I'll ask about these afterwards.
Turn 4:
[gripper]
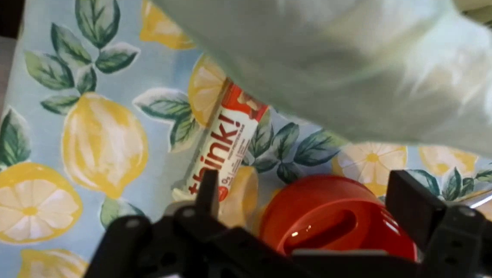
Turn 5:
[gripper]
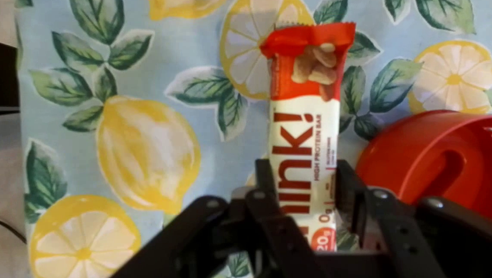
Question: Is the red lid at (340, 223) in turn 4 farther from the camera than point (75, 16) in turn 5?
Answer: Yes.

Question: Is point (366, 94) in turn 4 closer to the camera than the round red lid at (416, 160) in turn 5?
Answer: Yes.

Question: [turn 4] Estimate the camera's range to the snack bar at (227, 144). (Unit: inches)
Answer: Roughly 10.4 inches.

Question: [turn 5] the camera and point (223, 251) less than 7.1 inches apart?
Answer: Yes.

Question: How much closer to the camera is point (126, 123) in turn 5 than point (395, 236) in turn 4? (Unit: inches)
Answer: 2.3 inches.

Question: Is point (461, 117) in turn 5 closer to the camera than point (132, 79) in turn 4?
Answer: Yes.

